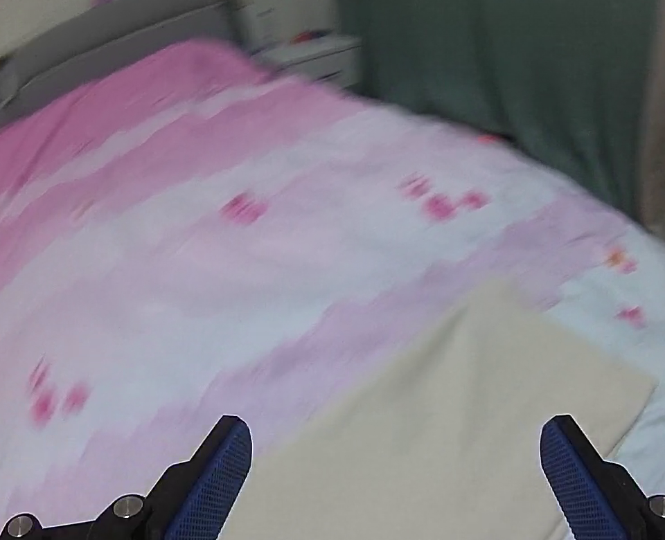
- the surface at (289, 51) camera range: 184.0 cm
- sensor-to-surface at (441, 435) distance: 37.3 cm
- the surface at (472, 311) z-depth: 46.6 cm
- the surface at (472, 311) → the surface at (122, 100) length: 105.4 cm
